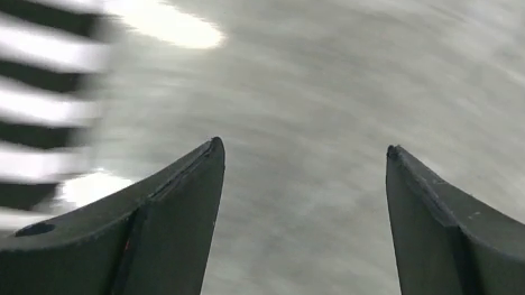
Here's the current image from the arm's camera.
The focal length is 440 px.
I need to know whether the striped cloth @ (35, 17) is less than 0.4 metres from the hand's fingertips. Answer: yes
